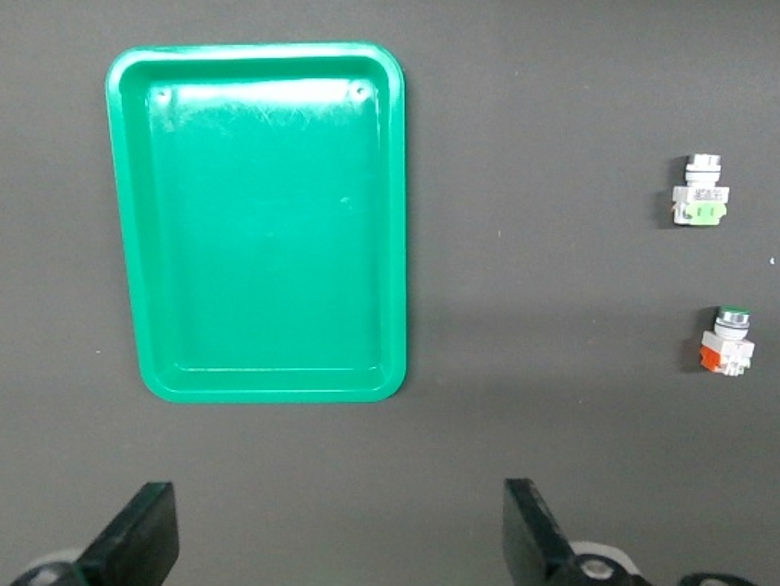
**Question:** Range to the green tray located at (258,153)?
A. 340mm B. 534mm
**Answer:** B. 534mm

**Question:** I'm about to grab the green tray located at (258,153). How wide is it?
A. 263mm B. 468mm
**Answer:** A. 263mm

